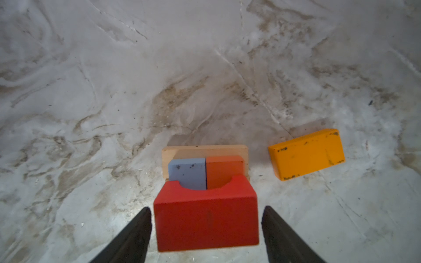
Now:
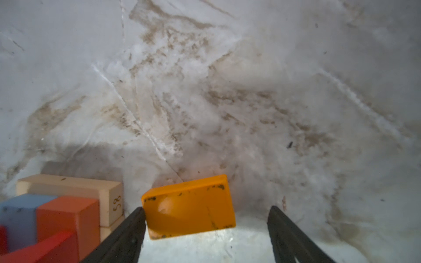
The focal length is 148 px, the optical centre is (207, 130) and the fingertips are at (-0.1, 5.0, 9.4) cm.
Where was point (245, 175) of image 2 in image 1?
[339, 128]
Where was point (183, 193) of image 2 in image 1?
[308, 141]
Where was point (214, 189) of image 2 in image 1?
[331, 136]
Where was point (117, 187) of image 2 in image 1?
[246, 146]
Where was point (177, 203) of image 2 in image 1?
[303, 149]
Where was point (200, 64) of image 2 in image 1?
[305, 46]
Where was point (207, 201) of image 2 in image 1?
[325, 145]
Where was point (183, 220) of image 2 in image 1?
[307, 162]
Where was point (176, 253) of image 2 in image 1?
[288, 194]
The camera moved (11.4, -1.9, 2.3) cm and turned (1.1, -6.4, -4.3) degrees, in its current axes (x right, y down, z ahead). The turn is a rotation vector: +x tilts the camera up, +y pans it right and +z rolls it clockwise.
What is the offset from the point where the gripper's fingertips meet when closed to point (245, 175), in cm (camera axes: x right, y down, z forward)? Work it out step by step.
Match in image 1: (339, 128)
Lens distortion: small
With the camera's turn undone = (339, 128) rotated by (-1.1, 6.4, 4.3) degrees = (372, 143)
Shift in x = 372 - 245 = 127 px
Pixels from centre = 372 - 207 = 165 px
Depth = (focal length * move right - pixels from centre * move ahead) / shift = (148 * 11.4 - 165 * 2.3) / 127 = (1687.2 - 379.5) / 127 = 1307.7 / 127 = 10.3 cm
Right of the camera = (x - centre x) * depth / focal length = (245 - 207) * 10.3 / 148 = 2.6 cm
Down from the camera = (y - centre y) * depth / focal length = (175 - 130) * 10.3 / 148 = 3.1 cm
From the fingertips = (right, down, depth) - fingertips = (2.6, 3.1, 10.3) - (-0.1, 5.0, 9.4) = (2.7, -1.9, 0.9) cm
If I closed now, would that point be between the fingertips? no
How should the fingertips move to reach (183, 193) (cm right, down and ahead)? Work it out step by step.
Match in image 1: (308, 141)
Lens distortion: small
With the camera's turn undone = (308, 141) rotated by (-1.1, 6.4, 4.3) degrees = (333, 154)
Shift in x = 333 - 183 = 150 px
Pixels from centre = 333 - 207 = 126 px
Depth = (focal length * move right - pixels from centre * move ahead) / shift = (148 * 11.4 - 126 * 2.3) / 150 = (1687.2 - 289.8) / 150 = 1397.4 / 150 = 9.3 cm
Right of the camera: about -1.5 cm
Down from the camera: about 3.7 cm
From the fingertips = (right, down, depth) - fingertips = (-1.5, 3.7, 9.3) - (-0.1, 5.0, 9.4) = (-1.4, -1.3, -0.1) cm
If I closed now, would that point be between the fingertips? maybe
